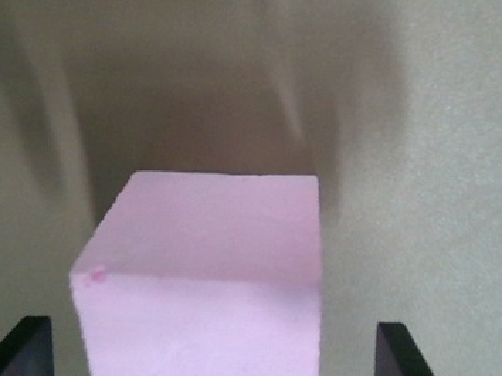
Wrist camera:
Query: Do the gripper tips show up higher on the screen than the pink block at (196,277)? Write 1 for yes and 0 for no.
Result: 0
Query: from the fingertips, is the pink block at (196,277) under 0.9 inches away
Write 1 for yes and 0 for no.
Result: 0
